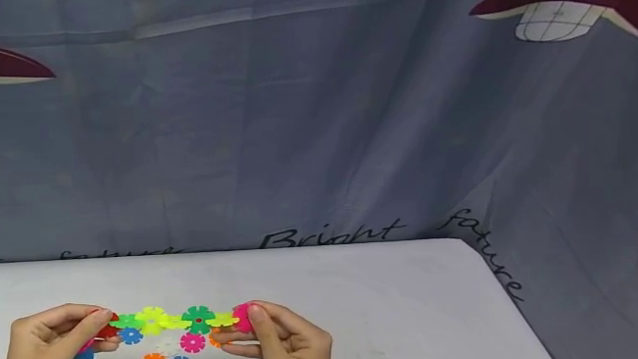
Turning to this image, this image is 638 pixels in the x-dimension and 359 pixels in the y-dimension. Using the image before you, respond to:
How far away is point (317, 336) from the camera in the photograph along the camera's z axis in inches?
16.11

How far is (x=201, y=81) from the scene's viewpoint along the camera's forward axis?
17.92 inches

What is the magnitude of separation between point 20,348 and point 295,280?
411mm

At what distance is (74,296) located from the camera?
1.892 feet

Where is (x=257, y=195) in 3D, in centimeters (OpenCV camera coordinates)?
(-7.8, 2.2, 60.6)

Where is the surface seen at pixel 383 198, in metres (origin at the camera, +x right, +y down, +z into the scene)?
(0.089, 0.032, 0.718)

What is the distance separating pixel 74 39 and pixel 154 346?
1.316 ft

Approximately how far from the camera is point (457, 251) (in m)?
0.799

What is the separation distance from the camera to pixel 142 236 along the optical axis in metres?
0.611

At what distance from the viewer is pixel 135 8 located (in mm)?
384

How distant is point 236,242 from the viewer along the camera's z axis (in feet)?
2.210

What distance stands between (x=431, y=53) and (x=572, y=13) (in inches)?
5.77

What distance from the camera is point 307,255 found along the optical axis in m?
0.732

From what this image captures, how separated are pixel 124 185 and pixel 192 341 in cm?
23.9

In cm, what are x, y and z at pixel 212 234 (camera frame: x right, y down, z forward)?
(-14.7, 8.4, 63.9)

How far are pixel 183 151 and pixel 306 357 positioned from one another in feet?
0.895

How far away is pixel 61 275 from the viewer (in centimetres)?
59.1
